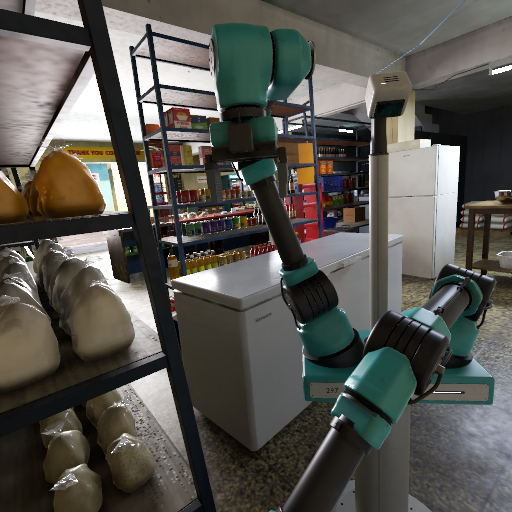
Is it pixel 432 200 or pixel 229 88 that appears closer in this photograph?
pixel 229 88

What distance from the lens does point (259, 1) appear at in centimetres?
280.3

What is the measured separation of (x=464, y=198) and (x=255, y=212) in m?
6.889

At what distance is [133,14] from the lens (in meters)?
2.184

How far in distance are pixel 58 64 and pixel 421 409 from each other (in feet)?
7.314

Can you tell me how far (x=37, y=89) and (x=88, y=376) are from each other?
0.649m

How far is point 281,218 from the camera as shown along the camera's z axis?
85.8 centimetres

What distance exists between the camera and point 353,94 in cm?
509.5

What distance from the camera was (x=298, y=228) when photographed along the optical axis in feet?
11.936

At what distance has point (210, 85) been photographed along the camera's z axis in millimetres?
4905

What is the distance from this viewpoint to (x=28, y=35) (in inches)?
18.27

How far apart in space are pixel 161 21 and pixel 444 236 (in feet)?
12.960

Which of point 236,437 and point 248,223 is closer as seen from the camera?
point 236,437

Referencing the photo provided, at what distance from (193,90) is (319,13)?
178.5 cm

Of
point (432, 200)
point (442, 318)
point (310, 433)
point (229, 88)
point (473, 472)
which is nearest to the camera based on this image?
point (229, 88)

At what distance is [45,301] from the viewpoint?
1.100 meters

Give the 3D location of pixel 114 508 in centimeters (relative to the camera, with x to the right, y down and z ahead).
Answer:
(-34.6, 61.7, 76.5)

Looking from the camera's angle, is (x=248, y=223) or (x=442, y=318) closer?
(x=442, y=318)

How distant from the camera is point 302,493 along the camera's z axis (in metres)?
0.423

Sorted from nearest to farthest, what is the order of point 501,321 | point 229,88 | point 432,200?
point 229,88
point 501,321
point 432,200

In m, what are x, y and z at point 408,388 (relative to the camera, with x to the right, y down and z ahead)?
(0.227, 0.197, 0.465)

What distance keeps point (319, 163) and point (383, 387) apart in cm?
509.7

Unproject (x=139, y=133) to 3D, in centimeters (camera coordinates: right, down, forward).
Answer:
(-297.7, -313.0, 799.7)
